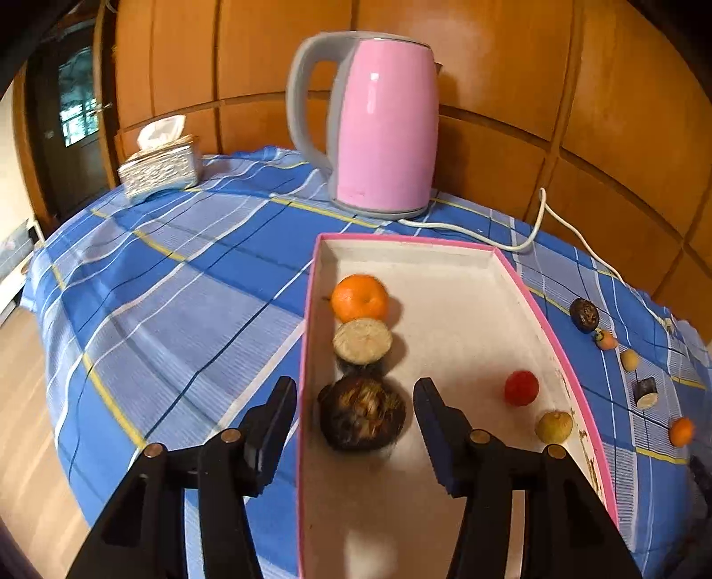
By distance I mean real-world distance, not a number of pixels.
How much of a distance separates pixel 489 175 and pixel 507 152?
5.6 centimetres

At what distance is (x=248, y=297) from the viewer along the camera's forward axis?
22.9 centimetres

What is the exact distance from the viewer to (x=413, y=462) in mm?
138

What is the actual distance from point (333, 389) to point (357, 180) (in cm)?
25.6

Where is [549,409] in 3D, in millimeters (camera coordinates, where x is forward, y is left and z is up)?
(160, -150, -76)

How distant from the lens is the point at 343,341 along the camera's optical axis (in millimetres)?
166

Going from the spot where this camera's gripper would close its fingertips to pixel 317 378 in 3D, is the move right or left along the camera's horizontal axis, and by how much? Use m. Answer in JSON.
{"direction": "left", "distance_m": 0.022}

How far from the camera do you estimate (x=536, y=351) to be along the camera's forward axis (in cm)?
19.1

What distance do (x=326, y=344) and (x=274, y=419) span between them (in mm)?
109

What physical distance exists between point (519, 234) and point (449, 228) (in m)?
0.15

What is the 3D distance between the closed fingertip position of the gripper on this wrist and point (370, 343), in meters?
0.04

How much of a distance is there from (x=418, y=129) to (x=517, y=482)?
332 mm

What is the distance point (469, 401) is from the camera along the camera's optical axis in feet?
0.55

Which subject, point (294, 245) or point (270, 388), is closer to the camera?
point (270, 388)

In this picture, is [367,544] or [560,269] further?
[560,269]

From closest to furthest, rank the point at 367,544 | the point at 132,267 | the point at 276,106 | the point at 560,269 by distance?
the point at 367,544, the point at 132,267, the point at 560,269, the point at 276,106

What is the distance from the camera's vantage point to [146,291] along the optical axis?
0.23 meters

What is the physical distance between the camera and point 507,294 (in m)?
0.23

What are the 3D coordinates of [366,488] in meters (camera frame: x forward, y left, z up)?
(0.127, -0.007, -0.097)

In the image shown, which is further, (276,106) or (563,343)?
(276,106)

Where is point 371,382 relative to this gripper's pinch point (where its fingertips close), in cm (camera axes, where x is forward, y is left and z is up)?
(1.6, -1.0, -0.5)

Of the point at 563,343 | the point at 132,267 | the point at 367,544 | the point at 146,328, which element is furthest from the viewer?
the point at 132,267

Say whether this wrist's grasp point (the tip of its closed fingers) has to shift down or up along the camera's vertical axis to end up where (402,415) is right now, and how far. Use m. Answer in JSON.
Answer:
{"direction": "down", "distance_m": 0.023}

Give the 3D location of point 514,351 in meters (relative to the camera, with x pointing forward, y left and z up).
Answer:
(0.198, -0.134, -0.035)

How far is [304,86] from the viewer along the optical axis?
0.738 feet

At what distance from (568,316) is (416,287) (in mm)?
196

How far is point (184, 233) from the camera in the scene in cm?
31.1
